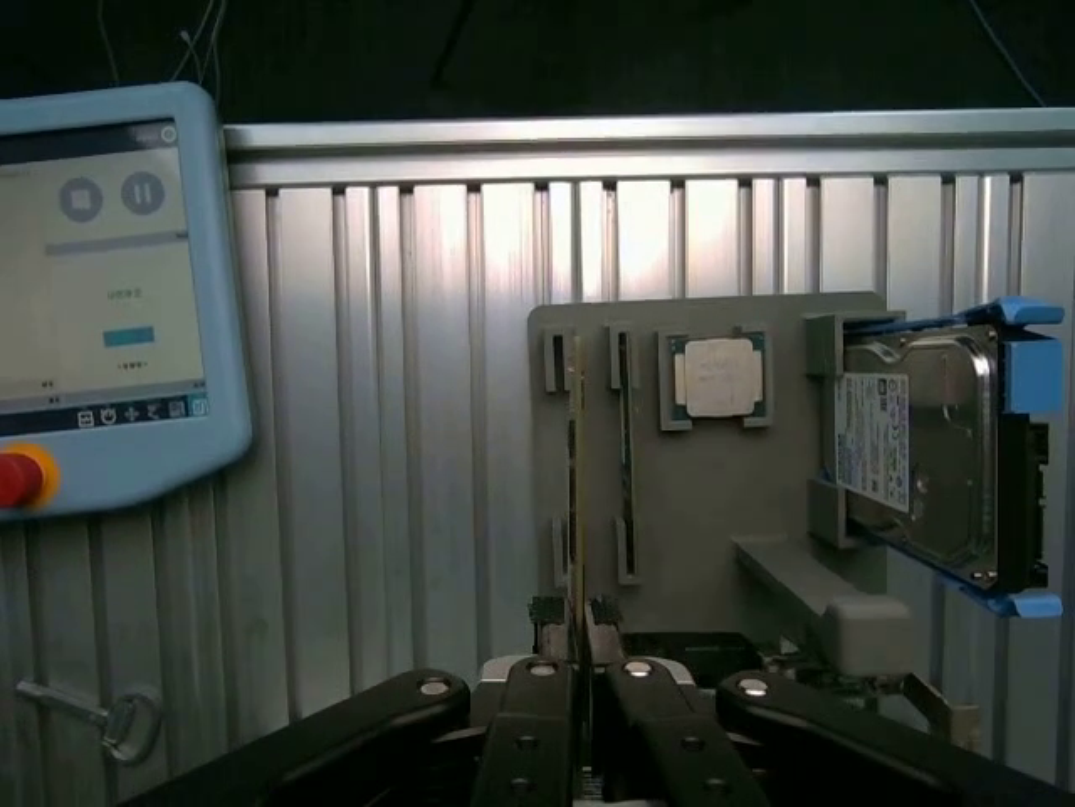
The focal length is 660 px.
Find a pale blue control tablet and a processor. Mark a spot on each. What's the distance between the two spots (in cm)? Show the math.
Pale blue control tablet: pixel (99, 284), depth ≈ 36.2 cm
Processor: pixel (718, 374), depth ≈ 36.9 cm
Gap across the image ≈ 34.6 cm
Depth gap = 36.9 - 36.2 = 0.7 cm
Distance = √(gap across the image² + depth gap²) = √(34.6² + 0.7²) = 34.6 cm
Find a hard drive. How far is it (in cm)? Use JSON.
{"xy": [916, 453], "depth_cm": 28.2}
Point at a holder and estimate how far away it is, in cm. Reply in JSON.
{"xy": [704, 505], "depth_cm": 38.6}
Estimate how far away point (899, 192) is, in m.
0.386
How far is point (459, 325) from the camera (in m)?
0.393
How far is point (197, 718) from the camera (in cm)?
40.8
